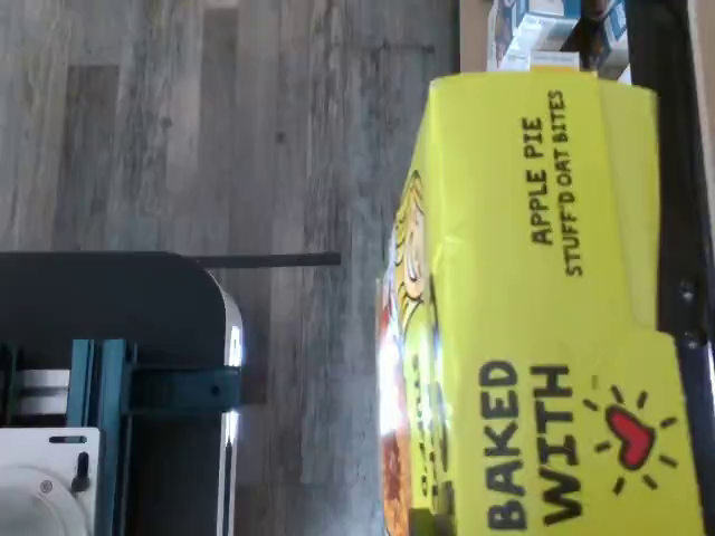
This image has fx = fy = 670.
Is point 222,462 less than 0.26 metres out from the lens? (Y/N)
N.
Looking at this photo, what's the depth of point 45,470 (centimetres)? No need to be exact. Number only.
54
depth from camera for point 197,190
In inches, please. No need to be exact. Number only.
41
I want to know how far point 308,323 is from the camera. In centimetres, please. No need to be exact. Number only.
99
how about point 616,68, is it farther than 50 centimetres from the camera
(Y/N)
Y.
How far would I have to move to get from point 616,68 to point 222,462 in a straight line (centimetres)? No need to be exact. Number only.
67
